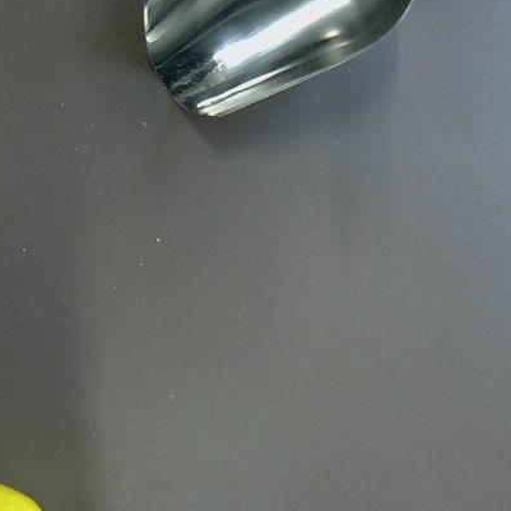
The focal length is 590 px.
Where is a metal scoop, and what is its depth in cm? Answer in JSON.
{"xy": [269, 31], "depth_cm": 30.0}
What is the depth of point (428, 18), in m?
0.335
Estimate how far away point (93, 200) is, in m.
0.317
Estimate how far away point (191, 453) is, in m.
0.328
